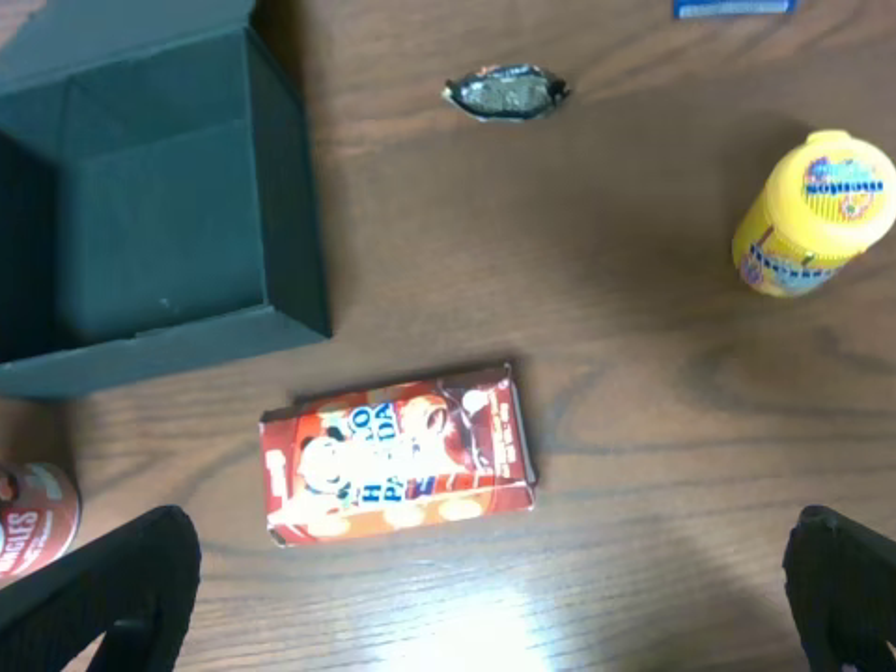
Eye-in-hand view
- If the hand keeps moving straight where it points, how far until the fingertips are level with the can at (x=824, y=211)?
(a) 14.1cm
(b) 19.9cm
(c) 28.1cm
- (b)
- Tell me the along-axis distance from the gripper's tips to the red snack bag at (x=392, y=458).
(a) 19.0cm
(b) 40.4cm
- (a)
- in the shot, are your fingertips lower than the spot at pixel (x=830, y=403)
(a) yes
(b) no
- (a)
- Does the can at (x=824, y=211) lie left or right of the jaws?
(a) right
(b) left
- (a)
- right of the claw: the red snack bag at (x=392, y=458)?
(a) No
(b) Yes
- (a)
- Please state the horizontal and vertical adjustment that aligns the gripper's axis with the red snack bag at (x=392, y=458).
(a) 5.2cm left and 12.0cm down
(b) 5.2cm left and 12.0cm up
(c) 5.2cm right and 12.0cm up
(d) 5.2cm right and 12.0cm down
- (a)
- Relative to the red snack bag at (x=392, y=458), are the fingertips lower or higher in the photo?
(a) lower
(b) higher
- (a)
